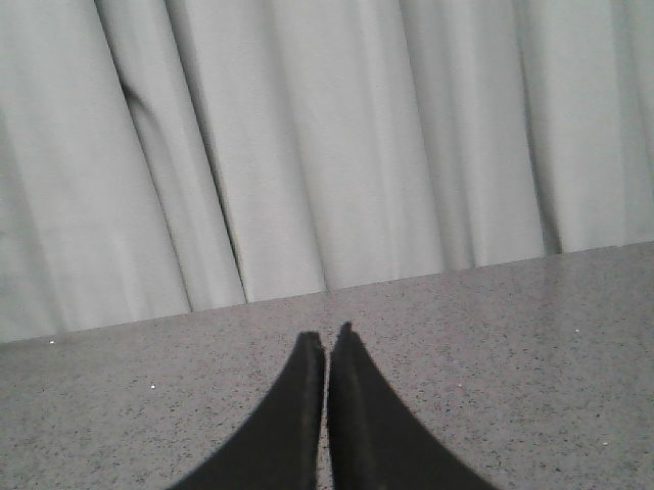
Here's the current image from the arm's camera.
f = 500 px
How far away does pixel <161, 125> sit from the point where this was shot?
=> I'd say 59.9 centimeters.
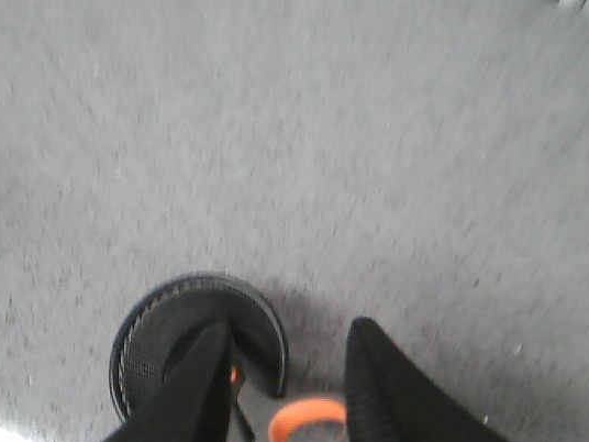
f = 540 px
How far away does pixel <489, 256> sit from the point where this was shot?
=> I'd say 38.1 centimeters.
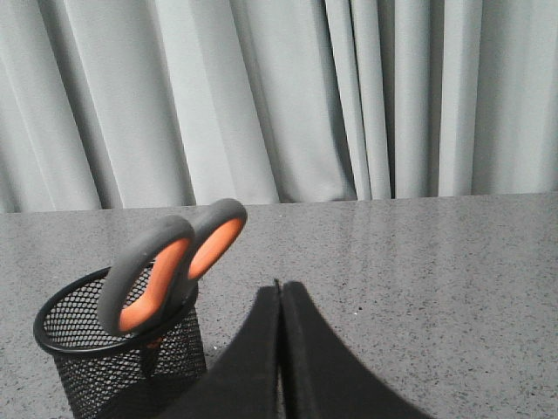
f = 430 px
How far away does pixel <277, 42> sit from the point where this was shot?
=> I'd say 57.2 centimeters.
